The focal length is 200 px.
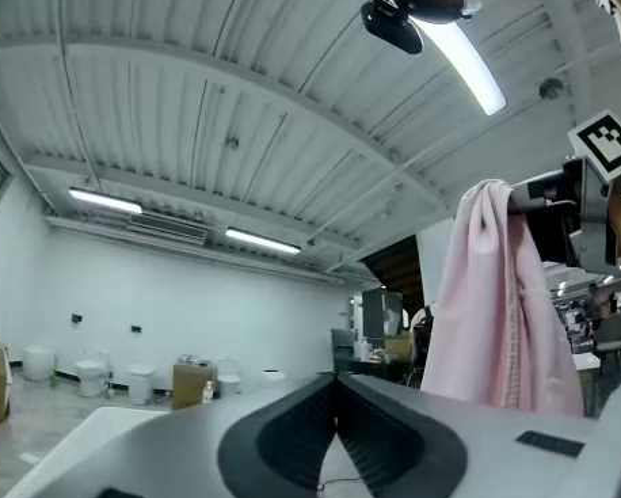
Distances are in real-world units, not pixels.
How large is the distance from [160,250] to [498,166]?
203.83 inches

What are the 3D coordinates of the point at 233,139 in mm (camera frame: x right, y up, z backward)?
(-762, 1094, -1902)

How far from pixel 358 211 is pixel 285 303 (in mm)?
2483

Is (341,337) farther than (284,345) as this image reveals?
Yes

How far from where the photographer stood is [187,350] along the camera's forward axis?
2984 millimetres

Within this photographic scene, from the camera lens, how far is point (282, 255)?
4332 millimetres

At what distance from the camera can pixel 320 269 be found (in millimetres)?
4714

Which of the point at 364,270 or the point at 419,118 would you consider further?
the point at 364,270

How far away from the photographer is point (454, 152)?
1.763 metres

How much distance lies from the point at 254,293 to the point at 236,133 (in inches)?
115.58

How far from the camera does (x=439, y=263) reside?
2.746m

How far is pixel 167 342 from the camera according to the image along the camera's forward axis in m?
2.875

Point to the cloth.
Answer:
(503,304)

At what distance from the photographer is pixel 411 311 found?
385.8cm

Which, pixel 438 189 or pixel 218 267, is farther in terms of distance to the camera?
pixel 218 267

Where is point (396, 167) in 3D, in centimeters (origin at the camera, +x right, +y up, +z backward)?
(82.0, 81.5, -185.2)

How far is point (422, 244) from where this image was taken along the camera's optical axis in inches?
106.70

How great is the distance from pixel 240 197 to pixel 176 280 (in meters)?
1.994
